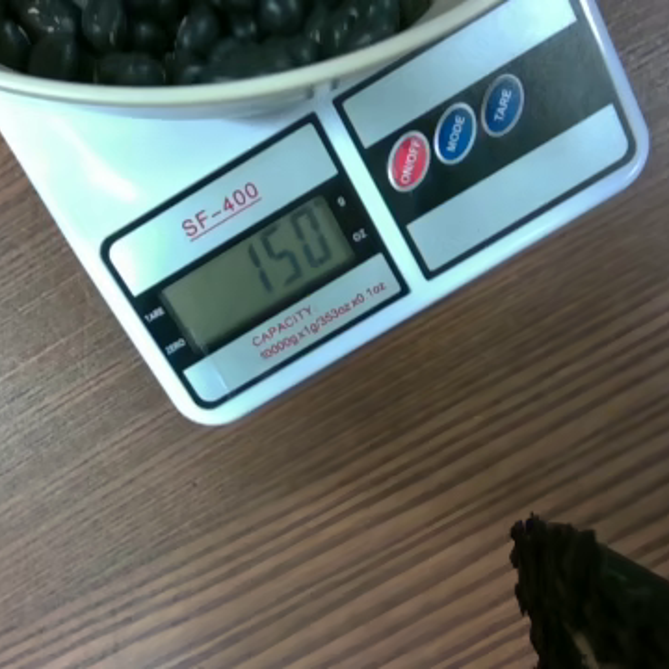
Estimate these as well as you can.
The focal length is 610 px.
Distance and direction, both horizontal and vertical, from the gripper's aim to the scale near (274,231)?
right 0.006 m, up 0.026 m

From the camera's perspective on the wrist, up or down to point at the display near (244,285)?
up

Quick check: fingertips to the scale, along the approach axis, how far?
about 0.088 m

